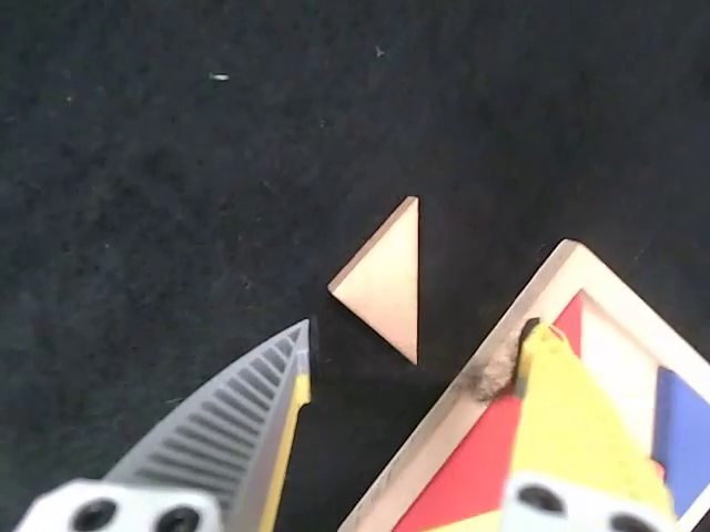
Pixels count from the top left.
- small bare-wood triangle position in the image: column 383, row 283
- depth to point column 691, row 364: 180 millimetres
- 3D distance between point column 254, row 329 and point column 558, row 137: 106 millimetres
